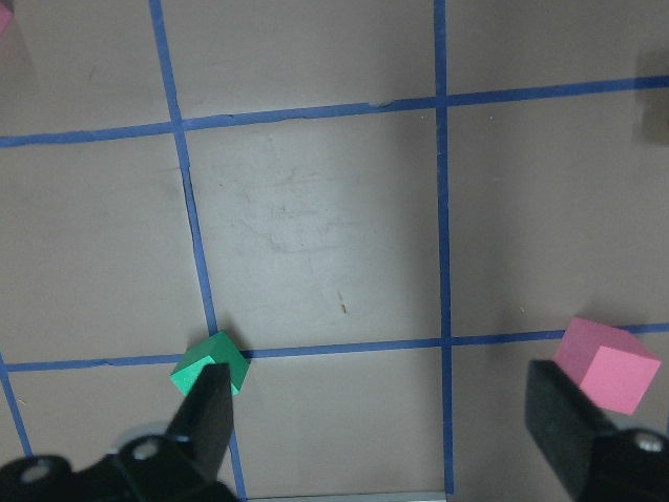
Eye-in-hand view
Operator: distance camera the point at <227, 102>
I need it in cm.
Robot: 43.7 centimetres.
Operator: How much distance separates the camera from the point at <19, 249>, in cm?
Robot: 49.0 centimetres.
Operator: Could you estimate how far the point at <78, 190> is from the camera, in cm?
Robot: 46.9 centimetres.
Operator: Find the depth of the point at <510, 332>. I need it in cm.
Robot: 49.4 centimetres.
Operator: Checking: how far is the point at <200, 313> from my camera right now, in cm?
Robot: 50.2 centimetres.
